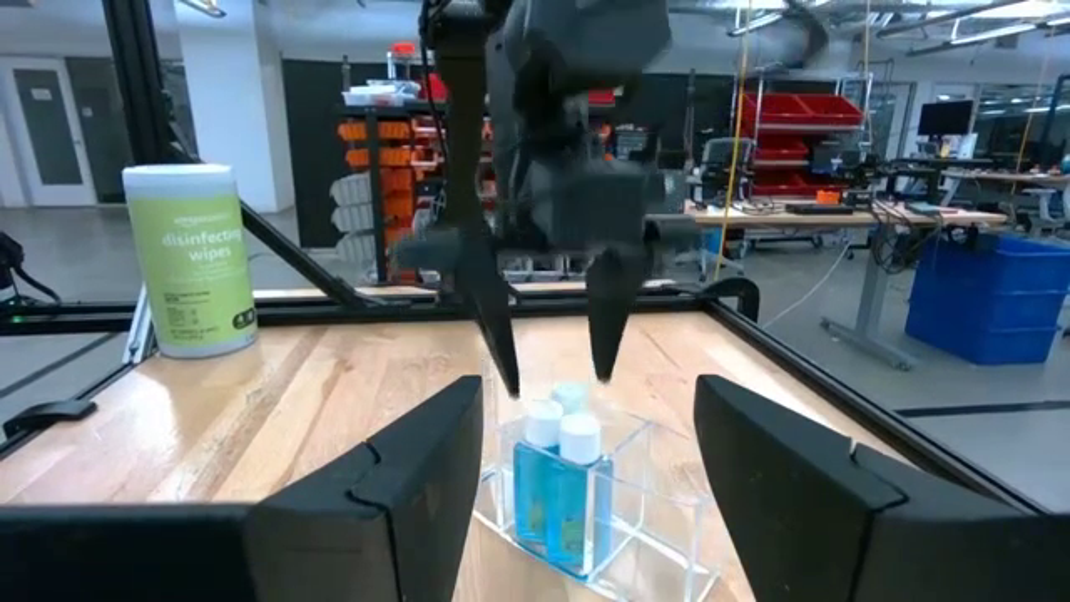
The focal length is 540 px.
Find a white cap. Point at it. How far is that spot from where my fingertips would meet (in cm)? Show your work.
Where the fingertips would meet: pixel (590, 396), depth ≈ 10.9 cm
White cap: pixel (580, 428), depth ≈ 30.1 cm
Forward = object depth - fingertip depth = 30.1 - 10.9 = 19.2 cm
Right of the fingertips ≈ 1.3 cm
Down from the fingertips ≈ 5.1 cm
Total distance = √(forward² + right² + down²) = √(19.2² + 1.3² + 5.1²) = 19.9 cm
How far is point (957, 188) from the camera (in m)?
4.998
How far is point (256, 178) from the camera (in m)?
5.436
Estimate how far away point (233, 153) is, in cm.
537.7
